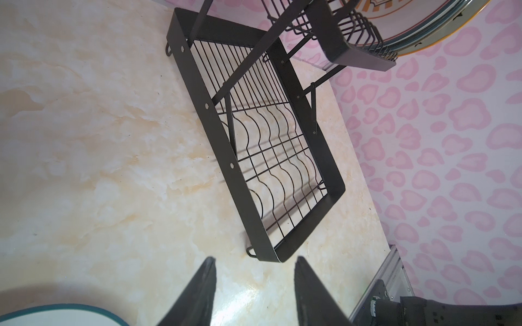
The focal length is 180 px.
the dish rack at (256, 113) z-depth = 43 centimetres
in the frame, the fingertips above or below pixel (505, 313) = above
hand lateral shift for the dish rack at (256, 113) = right 1 centimetre
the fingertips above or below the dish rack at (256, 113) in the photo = below
